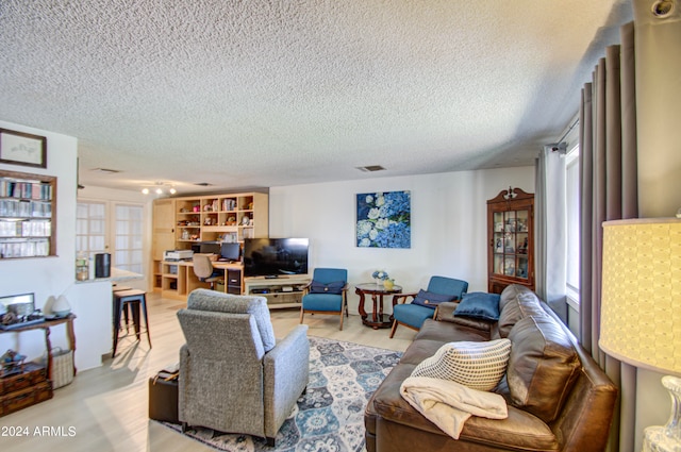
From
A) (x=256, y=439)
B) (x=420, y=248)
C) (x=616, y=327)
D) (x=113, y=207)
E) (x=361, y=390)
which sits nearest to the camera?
(x=616, y=327)

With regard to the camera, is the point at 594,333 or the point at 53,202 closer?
the point at 594,333

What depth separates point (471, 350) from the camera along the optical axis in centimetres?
155

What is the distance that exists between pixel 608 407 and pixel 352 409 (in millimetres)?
1707

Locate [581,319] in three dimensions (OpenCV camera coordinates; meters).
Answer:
(1.31, 0.51, 1.69)

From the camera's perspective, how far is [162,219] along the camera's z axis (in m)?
7.05

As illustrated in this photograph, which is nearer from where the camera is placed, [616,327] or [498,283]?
[616,327]

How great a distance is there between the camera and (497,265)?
4.06 meters

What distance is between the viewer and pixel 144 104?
2195mm

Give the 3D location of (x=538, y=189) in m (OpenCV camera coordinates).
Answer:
(2.10, -0.38, 3.30)

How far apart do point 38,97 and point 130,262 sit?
18.3ft

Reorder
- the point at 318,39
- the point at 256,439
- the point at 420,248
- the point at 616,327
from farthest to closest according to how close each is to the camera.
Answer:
1. the point at 420,248
2. the point at 256,439
3. the point at 318,39
4. the point at 616,327

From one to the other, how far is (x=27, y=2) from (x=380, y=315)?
14.7 feet

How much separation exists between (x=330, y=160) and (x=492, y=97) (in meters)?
2.12

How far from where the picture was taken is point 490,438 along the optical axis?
1305mm

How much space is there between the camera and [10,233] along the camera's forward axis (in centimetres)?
263

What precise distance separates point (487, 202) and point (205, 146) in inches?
141

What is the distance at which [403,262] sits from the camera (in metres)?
4.95

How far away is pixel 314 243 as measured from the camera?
5.73 meters

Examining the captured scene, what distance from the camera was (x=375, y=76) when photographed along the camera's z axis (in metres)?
1.80

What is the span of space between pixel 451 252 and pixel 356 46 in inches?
148

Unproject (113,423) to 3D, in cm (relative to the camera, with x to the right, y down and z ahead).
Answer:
(-164, 142, 224)

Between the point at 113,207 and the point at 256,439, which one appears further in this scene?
the point at 113,207
